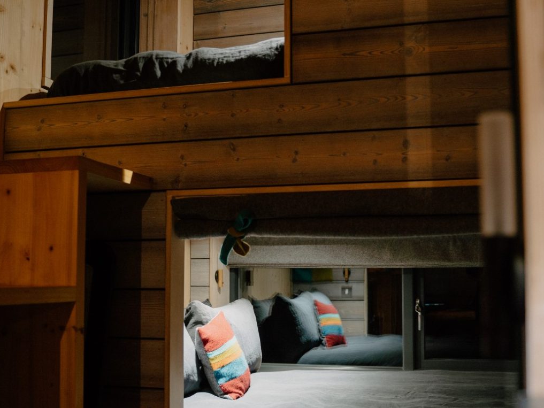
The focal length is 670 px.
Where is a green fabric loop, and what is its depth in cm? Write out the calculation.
Pixel: (239, 228)
Edges: (221, 262), (249, 209)
Span in the image = sqrt((249 - 221)^2 + (262 - 209)^2) = 60 px
Real span ≈ 24.6 cm
Distance from the camera = focal length * real span / span in the image = 670 * 24.6 / 60 = 274.7 cm
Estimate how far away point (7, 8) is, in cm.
308.8
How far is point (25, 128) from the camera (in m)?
3.10
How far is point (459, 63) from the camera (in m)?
2.66
